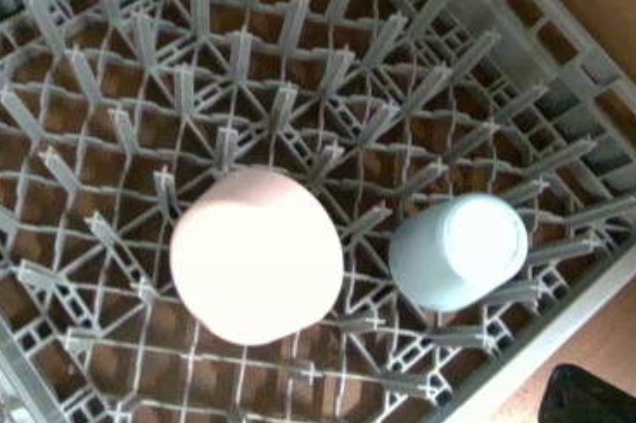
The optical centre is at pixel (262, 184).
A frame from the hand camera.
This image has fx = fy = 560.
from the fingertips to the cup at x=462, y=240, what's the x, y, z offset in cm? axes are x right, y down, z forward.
12.3, 0.0, 25.0
